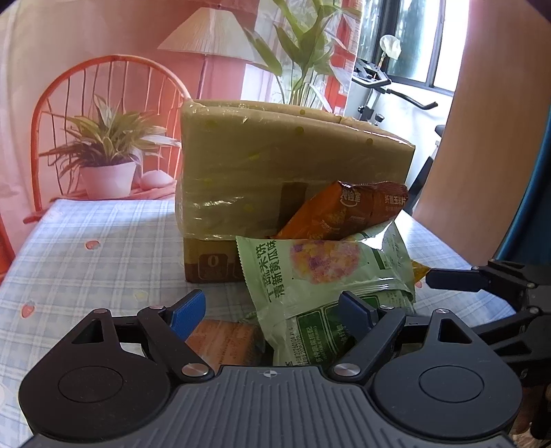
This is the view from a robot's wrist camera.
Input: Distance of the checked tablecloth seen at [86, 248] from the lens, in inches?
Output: 13.1 in
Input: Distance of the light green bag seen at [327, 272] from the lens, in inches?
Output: 7.1 in
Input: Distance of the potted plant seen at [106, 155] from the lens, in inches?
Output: 18.4 in
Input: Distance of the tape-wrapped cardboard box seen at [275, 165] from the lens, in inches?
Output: 10.1 in
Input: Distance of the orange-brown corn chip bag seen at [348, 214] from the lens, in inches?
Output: 8.3 in
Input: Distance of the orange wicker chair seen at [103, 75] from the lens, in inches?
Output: 14.5 in
